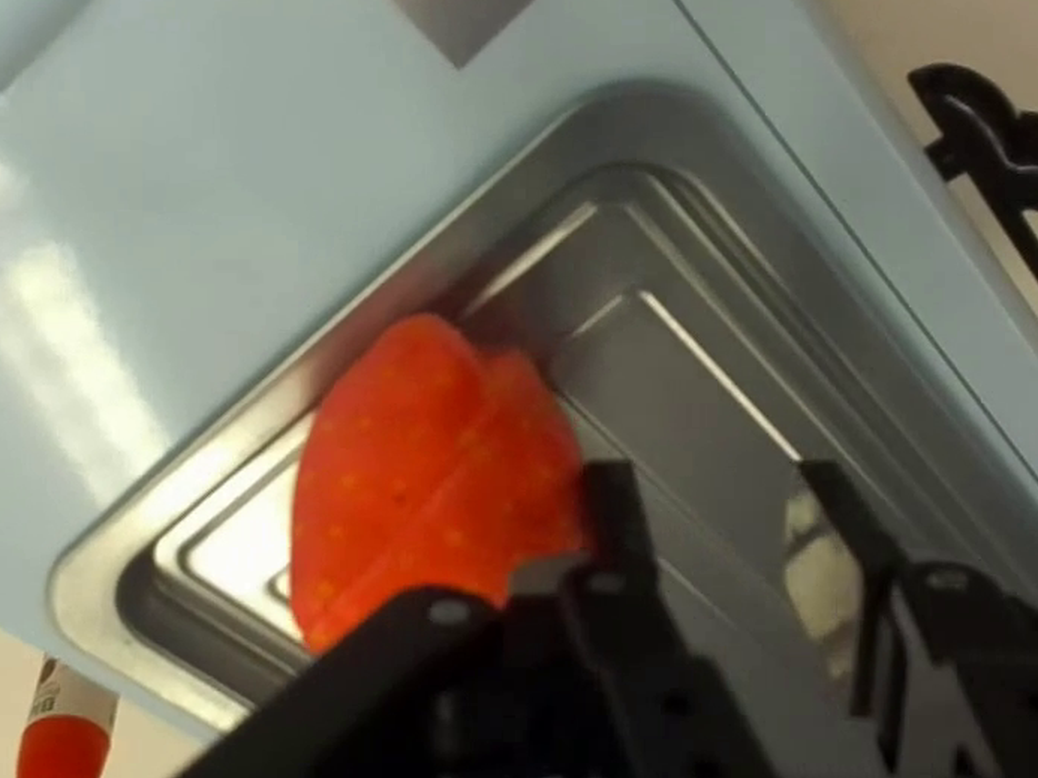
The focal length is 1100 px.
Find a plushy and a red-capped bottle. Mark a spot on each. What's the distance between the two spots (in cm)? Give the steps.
Plushy: pixel (427, 466), depth ~ 16.0 cm
Red-capped bottle: pixel (60, 768), depth ~ 41.5 cm
Difference in the image plane ~ 20.4 cm
Depth difference = 41.5 - 16.0 = 25.5 cm
Straight-line distance = sqrt(difference in the image plane**2 + depth difference**2) = sqrt(20.4**2 + 25.5**2) = 32.7 cm
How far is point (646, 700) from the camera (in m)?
0.098
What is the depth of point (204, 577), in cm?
20.9
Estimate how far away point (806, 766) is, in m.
0.255
